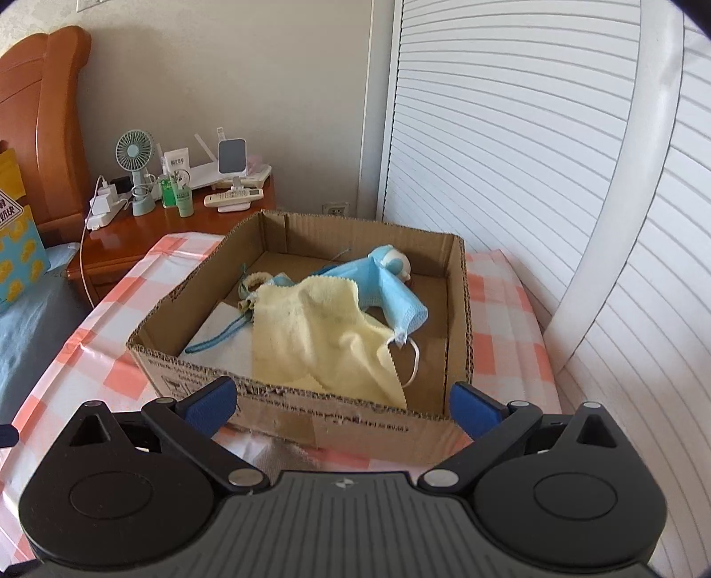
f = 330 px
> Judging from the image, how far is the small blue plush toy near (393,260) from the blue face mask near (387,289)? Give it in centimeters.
4.9 cm
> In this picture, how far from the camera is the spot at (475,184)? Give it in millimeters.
521 mm
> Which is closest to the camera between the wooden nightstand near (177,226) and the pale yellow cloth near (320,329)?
The pale yellow cloth
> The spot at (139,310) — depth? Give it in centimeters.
35.7 cm
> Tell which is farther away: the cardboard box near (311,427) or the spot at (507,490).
The cardboard box near (311,427)
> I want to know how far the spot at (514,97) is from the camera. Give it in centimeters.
36.5 cm
